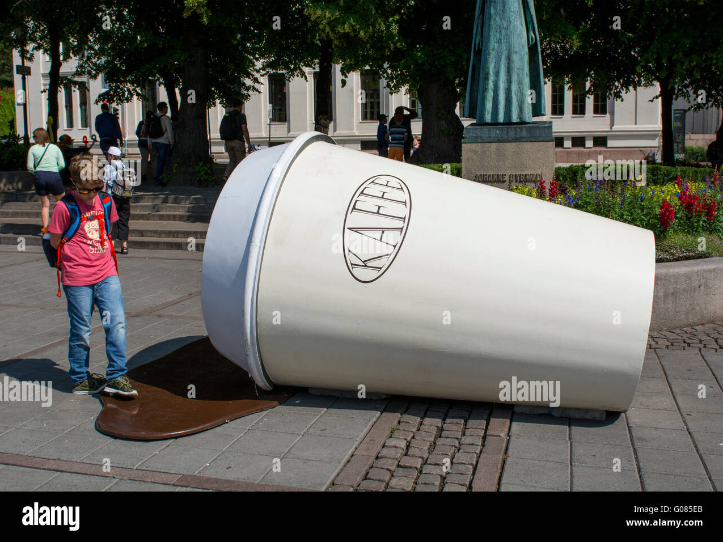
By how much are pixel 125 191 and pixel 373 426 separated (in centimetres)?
704

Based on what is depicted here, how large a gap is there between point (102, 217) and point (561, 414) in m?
3.49

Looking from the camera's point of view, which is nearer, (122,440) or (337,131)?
(122,440)

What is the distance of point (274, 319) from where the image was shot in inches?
176

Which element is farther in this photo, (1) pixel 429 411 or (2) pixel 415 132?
(2) pixel 415 132

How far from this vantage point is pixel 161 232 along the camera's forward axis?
12.3 metres

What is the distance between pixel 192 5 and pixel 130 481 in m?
12.6

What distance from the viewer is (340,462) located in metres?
3.96

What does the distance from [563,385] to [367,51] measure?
13.4 m

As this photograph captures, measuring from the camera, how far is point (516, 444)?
13.8ft

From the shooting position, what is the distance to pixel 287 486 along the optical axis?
12.0ft

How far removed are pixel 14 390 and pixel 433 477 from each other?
3.26 m

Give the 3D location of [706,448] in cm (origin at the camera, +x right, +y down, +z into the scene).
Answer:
(202, 104, 410)

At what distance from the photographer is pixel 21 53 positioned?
23.2 metres

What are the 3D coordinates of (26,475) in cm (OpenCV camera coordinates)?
(-182, 111, 381)

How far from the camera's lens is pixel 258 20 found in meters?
17.2

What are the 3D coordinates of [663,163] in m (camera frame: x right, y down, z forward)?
(9.52, -3.39, 22.10)

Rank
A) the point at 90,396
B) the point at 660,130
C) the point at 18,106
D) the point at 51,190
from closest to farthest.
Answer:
the point at 90,396 → the point at 51,190 → the point at 660,130 → the point at 18,106

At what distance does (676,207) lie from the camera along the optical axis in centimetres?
763

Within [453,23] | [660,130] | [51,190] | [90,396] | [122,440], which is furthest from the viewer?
[660,130]

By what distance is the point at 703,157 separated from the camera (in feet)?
100

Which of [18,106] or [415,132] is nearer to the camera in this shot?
[415,132]
